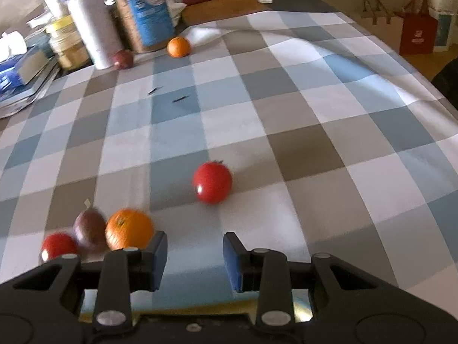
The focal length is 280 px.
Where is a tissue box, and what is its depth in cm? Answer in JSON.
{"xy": [17, 70], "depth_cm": 49.3}
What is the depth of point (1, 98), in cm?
53.1
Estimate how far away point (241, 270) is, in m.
0.094
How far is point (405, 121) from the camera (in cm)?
25.3
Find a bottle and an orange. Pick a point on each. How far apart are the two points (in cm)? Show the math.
Bottle: at (86, 6), depth ≈ 39.8 cm
Orange: at (128, 227), depth ≈ 21.6 cm
Offset across the image ≈ 35.2 cm
Depth offset = 39.8 - 21.6 = 18.2 cm
Total distance = √(offset across the image² + depth offset²) = √(35.2² + 18.2²) = 39.6 cm
